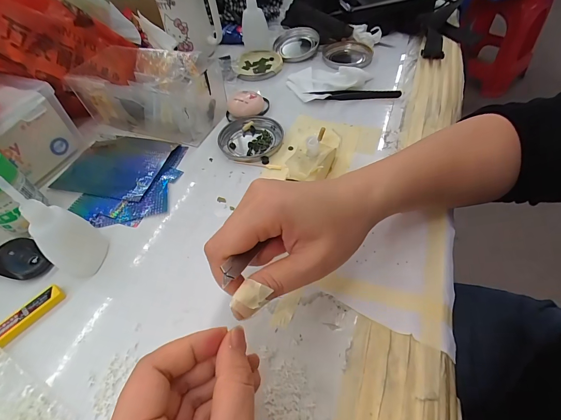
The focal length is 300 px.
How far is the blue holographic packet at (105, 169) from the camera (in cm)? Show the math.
Edges: (49, 187), (176, 145)
Physical span across the line of sight ~ 16.3 cm
Apparent span = sqrt((176 - 49)**2 + (187 - 145)**2) = 134 px
Depth = focal length * physical span / apparent span = 300 * 16.3 / 134 = 36.5 cm
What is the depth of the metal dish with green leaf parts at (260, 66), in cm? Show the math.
Edges: (233, 68), (283, 63)
Physical span across the line of sight ~ 8.1 cm
Apparent span = sqrt((283 - 233)**2 + (68 - 63)**2) = 50 px
Depth = focal length * physical span / apparent span = 300 * 8.1 / 50 = 48.6 cm
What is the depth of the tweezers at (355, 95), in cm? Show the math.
Edges: (308, 93), (401, 93)
Physical span across the line of sight ~ 12.8 cm
Apparent span = 401 - 308 = 93 px
Depth = focal length * physical span / apparent span = 300 * 12.8 / 93 = 41.3 cm
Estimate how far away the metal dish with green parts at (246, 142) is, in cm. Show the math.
Edges: (217, 138), (283, 138)
Physical span across the line of sight ~ 8.2 cm
Apparent span = 283 - 217 = 66 px
Depth = focal length * physical span / apparent span = 300 * 8.2 / 66 = 37.3 cm
